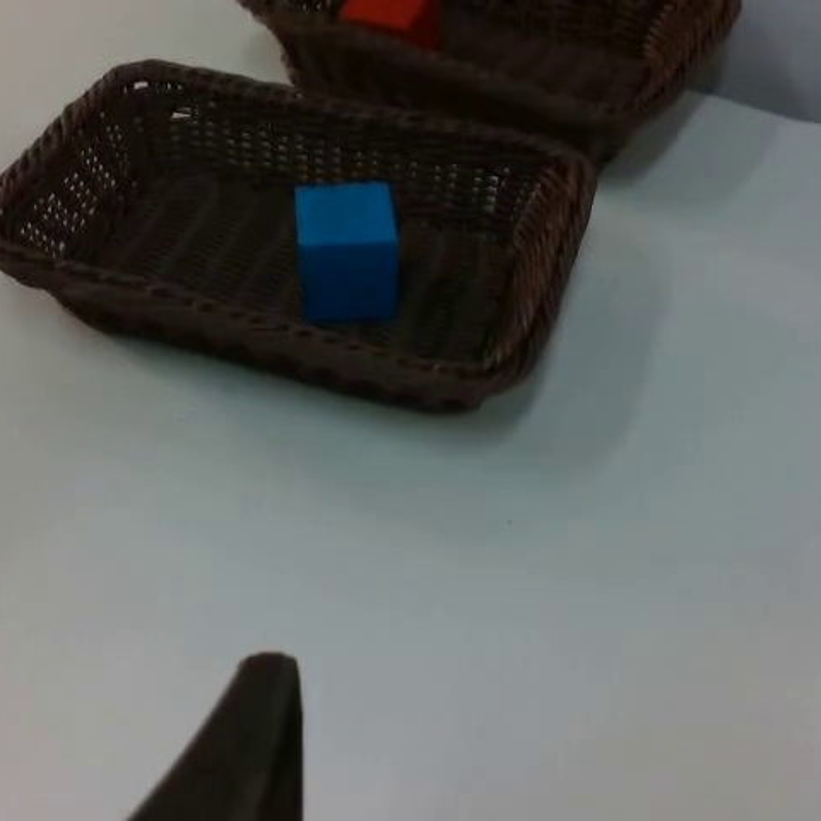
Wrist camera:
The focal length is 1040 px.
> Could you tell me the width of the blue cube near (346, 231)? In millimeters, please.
49 millimeters
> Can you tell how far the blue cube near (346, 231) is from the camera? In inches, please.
20.2 inches
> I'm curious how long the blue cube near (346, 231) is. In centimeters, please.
7.0 centimeters
